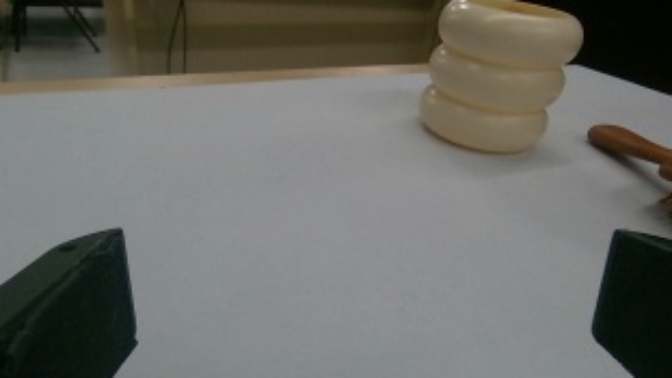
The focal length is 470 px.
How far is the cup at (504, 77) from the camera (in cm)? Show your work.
Physical span ≈ 9.9 cm
Opposite edges: (431, 59), (561, 91)
Span in the image = √((561 - 431)² + (91 - 59)²) = 134 px
Depth = focal length · physical span / span in the image = 470 · 9.9 / 134 = 34.7 cm
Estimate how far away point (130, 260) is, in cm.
21.6
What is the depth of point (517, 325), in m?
0.208
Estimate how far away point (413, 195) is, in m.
0.298
